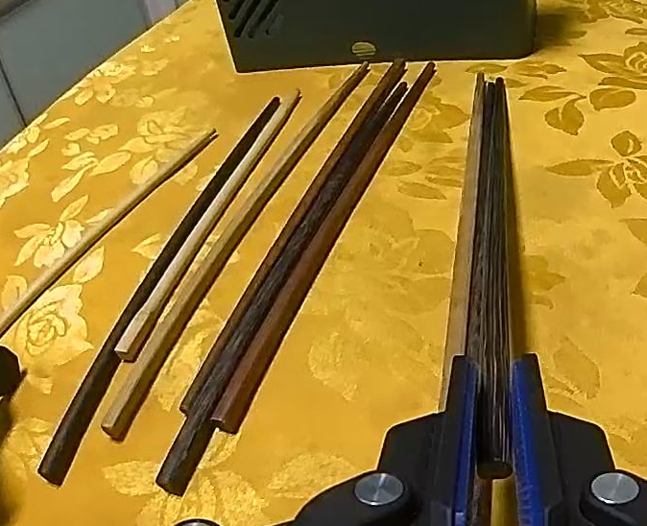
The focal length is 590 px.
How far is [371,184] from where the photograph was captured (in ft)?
0.854

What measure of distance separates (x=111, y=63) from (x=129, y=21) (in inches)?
30.05

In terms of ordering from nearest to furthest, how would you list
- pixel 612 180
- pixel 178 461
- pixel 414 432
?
pixel 414 432 → pixel 178 461 → pixel 612 180

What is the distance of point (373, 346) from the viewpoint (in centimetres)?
19.1

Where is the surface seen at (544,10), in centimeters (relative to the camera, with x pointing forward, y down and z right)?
(38.9, -18.9, 15.6)

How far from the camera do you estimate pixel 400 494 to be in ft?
0.255

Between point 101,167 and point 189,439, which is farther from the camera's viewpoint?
point 101,167

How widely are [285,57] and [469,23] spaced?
13.0 cm

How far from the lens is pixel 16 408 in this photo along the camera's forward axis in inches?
8.23

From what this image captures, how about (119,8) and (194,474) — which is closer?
(194,474)

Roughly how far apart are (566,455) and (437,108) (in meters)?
0.243

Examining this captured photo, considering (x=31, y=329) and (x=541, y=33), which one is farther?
(x=541, y=33)

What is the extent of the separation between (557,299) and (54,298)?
216 millimetres

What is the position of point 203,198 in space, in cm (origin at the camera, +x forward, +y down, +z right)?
(27.6, -2.9, -5.7)

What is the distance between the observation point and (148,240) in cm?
26.9

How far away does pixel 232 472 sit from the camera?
0.168m

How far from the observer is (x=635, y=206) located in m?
0.208

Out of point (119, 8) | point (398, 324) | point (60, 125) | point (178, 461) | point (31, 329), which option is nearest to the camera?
point (178, 461)

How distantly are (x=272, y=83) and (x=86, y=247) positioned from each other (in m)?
0.170

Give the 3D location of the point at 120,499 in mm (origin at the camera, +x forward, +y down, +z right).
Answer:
(168, 72, -67)

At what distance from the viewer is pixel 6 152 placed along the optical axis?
0.425m

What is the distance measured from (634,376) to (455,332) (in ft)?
0.183

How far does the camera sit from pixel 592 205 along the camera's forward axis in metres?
0.214
